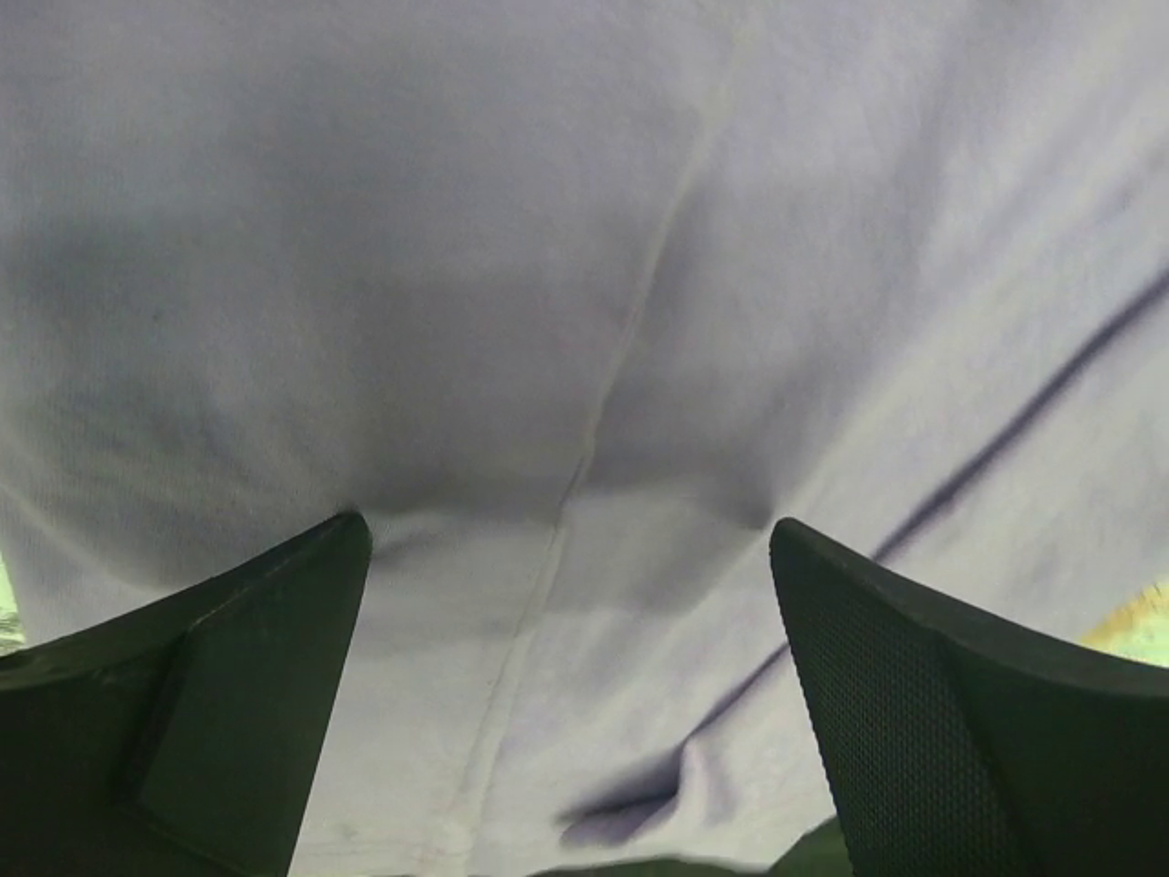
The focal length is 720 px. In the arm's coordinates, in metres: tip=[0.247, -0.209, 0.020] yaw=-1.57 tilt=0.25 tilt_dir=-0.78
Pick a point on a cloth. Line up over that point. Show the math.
Cloth: at (578, 291)
Going straight down, the gripper lands at: (563, 531)
Offset right in the image ≈ 0.002 m
Offset up in the image ≈ 0.054 m
Image right, in the arm's axes = (cos(yaw), sin(yaw)) = (cos(-1.57), sin(-1.57)) = (0.001, -1.000)
Image up, in the arm's axes = (-sin(yaw), cos(yaw)) = (1.000, 0.001)
Move = offset right × image right + offset up × image up = 0.002 × (0.001, -1.000) + 0.054 × (1.000, 0.001) = (0.054, -0.002) m
Goal = tip + move = (0.247, -0.209) + (0.054, -0.002) = (0.301, -0.211) m
Length of the move = √(0.054² + (-0.002)²) = 0.054 m
Already lined up (within 0.02 m)? 0.054 ≥ 0.02, so no
